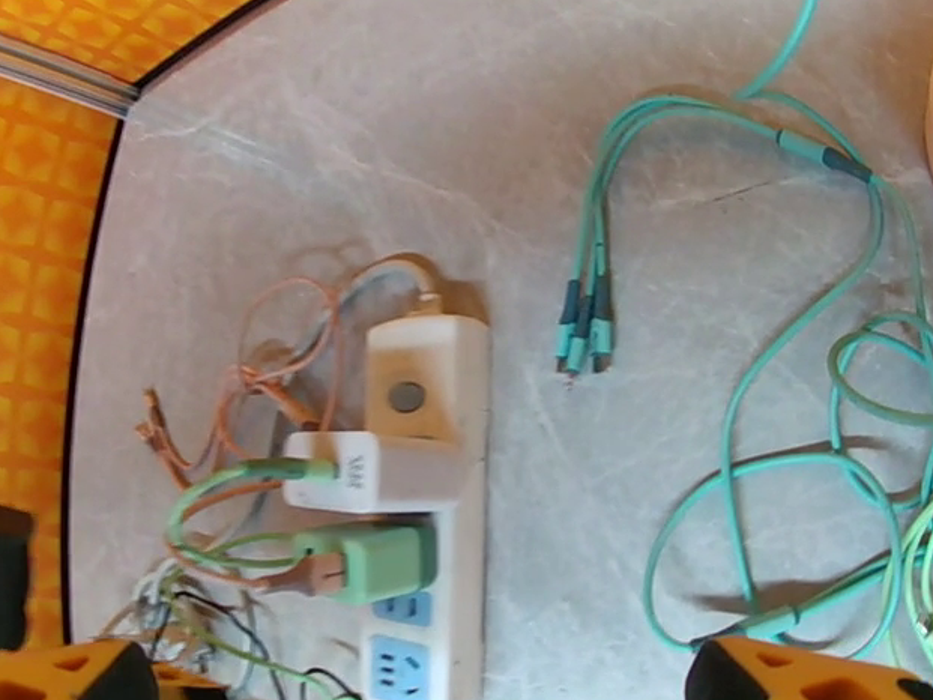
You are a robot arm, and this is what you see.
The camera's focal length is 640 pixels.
Advance the TCP 20 centimeters along its approach direction: would it remain short of the white adapter @ 418,454? (yes/no)
No
sideways move needed to align with the white adapter @ 418,454? [cm] Digits only. Use signs: + is right.
-0.4
